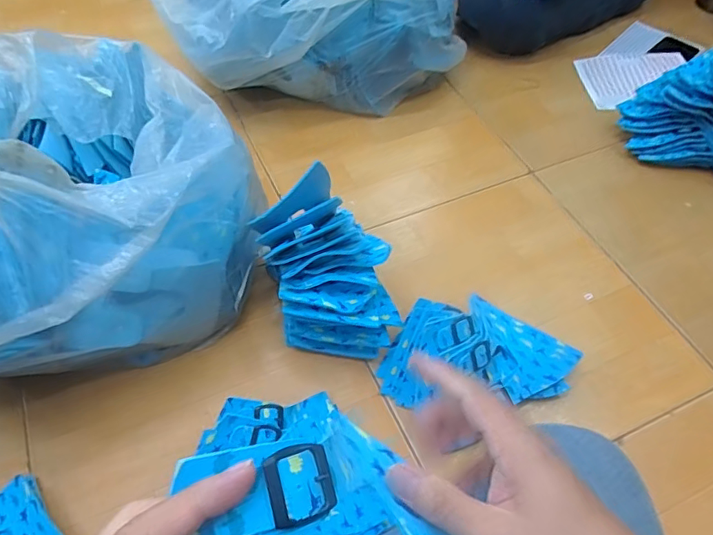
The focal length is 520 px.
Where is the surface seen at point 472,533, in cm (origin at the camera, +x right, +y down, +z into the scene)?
(5.4, 12.4, 24.5)

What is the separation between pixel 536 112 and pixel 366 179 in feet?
1.144

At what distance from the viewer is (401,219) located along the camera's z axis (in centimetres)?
79.8

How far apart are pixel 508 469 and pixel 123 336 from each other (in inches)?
17.15

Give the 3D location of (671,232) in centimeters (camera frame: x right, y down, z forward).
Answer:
(48.4, -5.4, 82.7)

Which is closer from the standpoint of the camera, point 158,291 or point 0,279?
point 0,279

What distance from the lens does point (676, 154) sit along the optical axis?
2.880ft

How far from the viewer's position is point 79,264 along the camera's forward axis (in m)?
0.430

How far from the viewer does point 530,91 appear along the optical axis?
99.6cm

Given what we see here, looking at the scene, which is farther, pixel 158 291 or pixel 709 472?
pixel 709 472

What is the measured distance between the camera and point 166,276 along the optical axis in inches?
21.52

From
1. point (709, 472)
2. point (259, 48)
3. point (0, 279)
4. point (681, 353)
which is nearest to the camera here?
point (0, 279)

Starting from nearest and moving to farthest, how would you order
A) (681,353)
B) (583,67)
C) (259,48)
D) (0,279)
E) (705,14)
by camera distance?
(0,279) < (681,353) < (259,48) < (583,67) < (705,14)

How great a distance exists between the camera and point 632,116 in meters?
0.905

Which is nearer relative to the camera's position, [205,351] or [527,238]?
[205,351]

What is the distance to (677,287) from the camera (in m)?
0.764

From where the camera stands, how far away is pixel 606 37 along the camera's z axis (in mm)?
1114

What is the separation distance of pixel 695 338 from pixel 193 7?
91.1 cm

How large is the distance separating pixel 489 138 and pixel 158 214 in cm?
65.2

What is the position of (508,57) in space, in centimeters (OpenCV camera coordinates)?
(30.0, -41.8, 105.0)

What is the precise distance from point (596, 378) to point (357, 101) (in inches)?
22.83

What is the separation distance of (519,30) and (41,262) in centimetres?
92.6

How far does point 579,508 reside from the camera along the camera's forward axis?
243 mm
